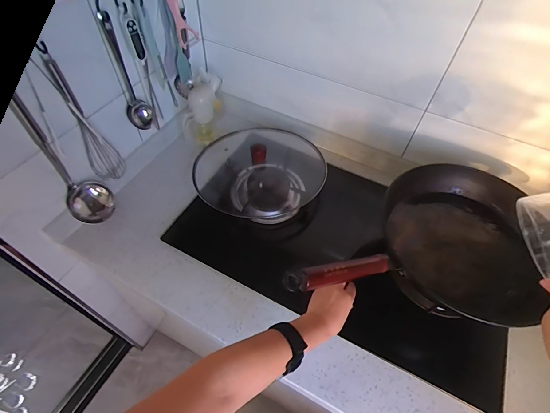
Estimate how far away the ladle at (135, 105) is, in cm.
65.6
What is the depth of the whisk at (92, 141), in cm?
60.8
